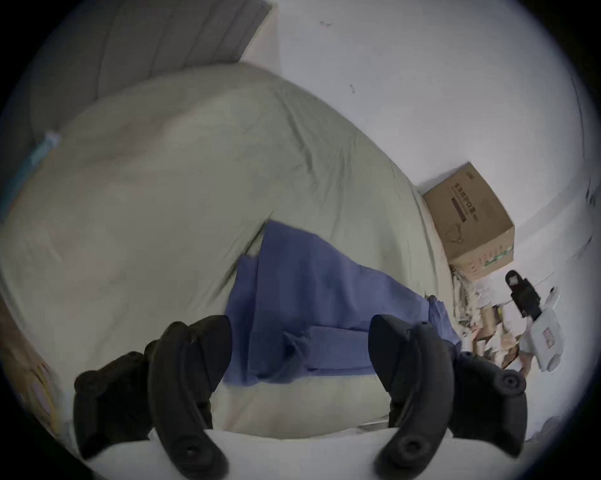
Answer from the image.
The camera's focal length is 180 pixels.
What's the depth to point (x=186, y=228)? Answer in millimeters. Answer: I'd estimate 156 mm.
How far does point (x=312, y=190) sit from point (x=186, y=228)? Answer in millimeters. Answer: It's about 210 mm.
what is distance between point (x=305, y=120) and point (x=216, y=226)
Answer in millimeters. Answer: Approximately 460 mm.
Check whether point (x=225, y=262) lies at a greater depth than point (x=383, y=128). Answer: No.
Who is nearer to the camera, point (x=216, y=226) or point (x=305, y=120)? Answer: Going with point (x=216, y=226).
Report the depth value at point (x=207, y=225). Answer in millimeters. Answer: It's 171 mm away.
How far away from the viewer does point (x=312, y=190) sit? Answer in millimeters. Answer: Point (x=312, y=190) sits about 300 mm away.
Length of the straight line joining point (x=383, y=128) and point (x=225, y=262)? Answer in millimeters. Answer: It comes to 1120 mm.
